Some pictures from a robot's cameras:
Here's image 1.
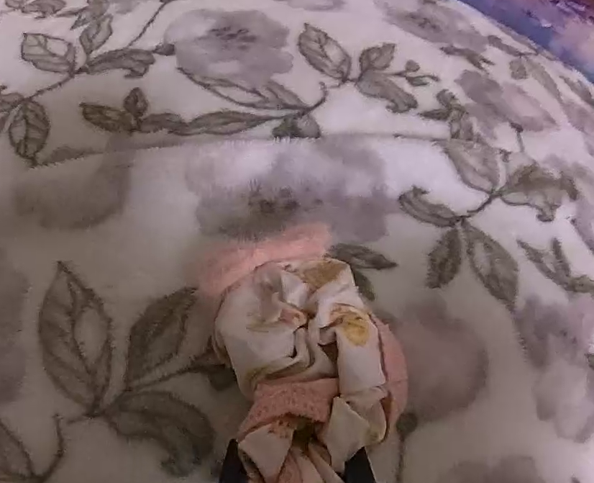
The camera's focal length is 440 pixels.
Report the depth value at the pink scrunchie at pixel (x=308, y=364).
0.115 metres.
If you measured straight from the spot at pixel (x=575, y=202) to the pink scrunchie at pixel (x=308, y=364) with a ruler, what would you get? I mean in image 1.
0.171 metres.
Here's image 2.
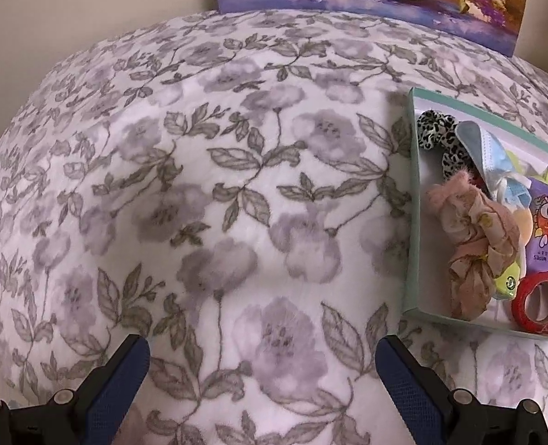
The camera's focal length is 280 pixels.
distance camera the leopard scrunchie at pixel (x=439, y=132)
0.215 metres.
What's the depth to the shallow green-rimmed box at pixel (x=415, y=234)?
0.190 metres.
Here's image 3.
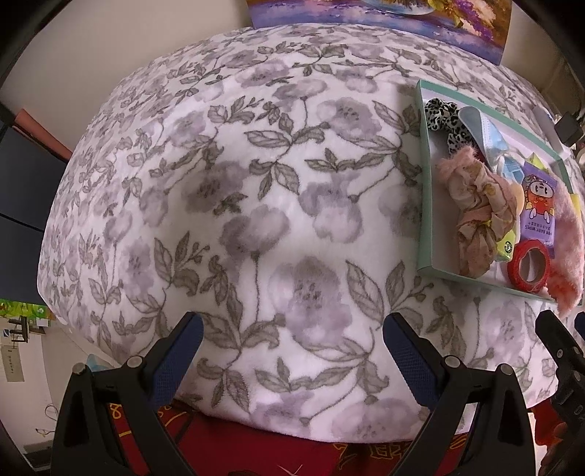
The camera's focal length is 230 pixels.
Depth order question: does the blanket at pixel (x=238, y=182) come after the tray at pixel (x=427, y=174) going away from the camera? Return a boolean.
True
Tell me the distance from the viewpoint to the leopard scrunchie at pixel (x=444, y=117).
0.158 metres.
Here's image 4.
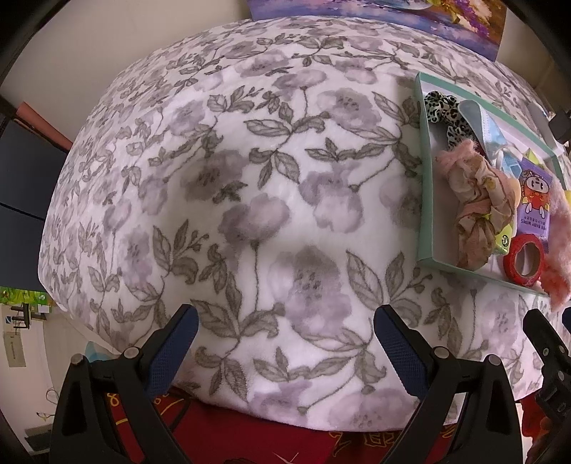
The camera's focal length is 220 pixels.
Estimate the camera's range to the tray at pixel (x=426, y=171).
0.156 metres.
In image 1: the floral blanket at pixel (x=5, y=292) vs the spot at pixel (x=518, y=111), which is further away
The spot at pixel (x=518, y=111).
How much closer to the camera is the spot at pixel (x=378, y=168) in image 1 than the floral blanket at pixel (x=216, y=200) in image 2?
0.069 metres.
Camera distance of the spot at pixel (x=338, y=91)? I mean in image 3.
0.224 metres.
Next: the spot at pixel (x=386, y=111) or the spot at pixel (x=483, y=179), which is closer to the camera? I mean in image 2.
The spot at pixel (x=483, y=179).
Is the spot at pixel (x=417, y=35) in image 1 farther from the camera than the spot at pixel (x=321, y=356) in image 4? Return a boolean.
True
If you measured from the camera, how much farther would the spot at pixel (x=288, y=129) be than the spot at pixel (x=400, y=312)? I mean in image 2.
0.085 metres.
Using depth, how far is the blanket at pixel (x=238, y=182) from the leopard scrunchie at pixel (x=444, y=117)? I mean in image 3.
0.227 metres.
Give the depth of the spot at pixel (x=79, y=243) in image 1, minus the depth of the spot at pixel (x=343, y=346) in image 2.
-0.035 metres.
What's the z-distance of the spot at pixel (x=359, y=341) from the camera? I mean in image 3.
0.164 metres.
